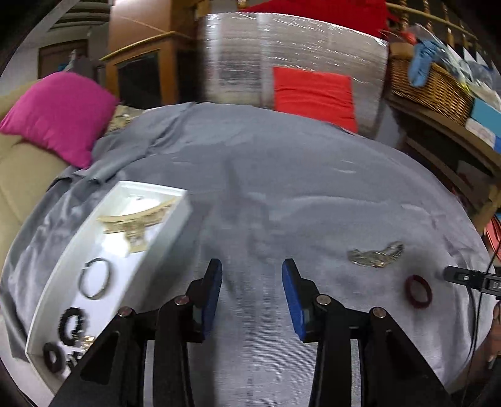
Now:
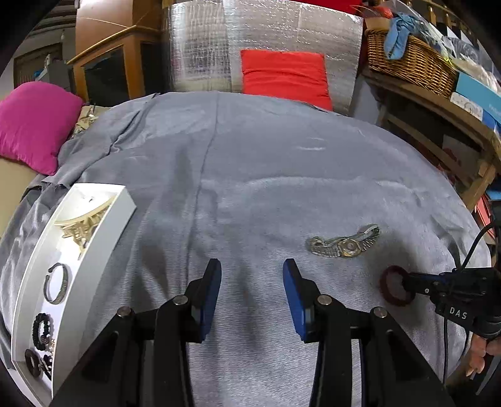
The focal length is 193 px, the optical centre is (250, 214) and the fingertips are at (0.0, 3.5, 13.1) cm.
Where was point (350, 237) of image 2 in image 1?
[381, 251]
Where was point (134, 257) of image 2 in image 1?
[197, 260]
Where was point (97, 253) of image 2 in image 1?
[157, 252]
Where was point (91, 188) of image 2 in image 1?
[140, 187]
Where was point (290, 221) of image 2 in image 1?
[333, 235]
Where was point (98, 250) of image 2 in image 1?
[158, 250]
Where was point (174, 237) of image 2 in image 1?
[235, 243]
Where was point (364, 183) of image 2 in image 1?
[390, 206]
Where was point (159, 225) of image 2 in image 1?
[220, 231]
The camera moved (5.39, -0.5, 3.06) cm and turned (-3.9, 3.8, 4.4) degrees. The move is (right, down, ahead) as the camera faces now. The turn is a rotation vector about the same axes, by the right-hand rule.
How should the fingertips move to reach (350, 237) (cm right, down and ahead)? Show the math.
Same point in image 1: (381, 251)
Lens distortion: too large to triangulate
Depth ~ 21.2 cm
Right of the camera ~ 12.3 cm
Down from the camera ~ 2.7 cm
From the fingertips = (right, down, depth) - fingertips = (12.3, 2.7, 21.2) - (0.0, 3.5, 13.1) = (12.3, -0.8, 8.1) cm
Would the fingertips close on that exact spot? no
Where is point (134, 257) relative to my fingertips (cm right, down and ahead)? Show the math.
Same point in image 1: (197, 260)
Lens distortion: too large to triangulate
Depth ~ 16.7 cm
Right of the camera ~ -11.8 cm
Down from the camera ~ 4.4 cm
From the fingertips = (right, down, depth) - fingertips = (-11.8, 4.4, 16.7) - (0.0, 3.5, 13.1) = (-11.8, 0.9, 3.6) cm
Would the fingertips close on that exact spot? no
